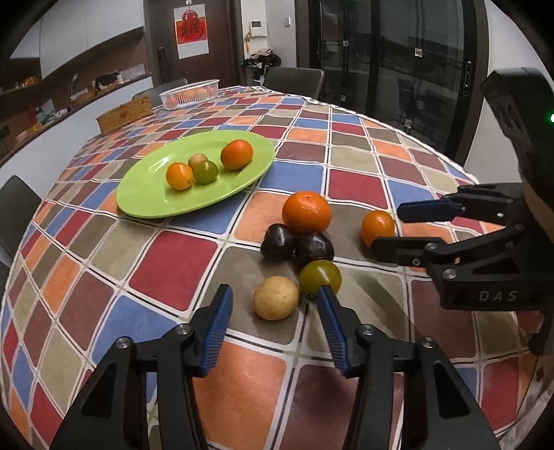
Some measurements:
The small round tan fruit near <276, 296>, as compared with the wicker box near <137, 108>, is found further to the right in the image.
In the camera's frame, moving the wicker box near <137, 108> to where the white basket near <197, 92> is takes 0.275 m to the right, 0.019 m up and 0.013 m forward.
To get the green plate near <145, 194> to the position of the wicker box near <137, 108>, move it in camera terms 0.416 m to the left, 0.482 m up and 0.412 m forward.
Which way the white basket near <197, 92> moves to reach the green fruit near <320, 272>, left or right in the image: right.
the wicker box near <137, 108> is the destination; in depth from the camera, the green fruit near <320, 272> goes farther
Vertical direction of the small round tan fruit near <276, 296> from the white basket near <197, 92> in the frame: down
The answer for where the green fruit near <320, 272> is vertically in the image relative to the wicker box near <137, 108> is down.
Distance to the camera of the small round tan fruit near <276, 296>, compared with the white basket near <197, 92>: closer.
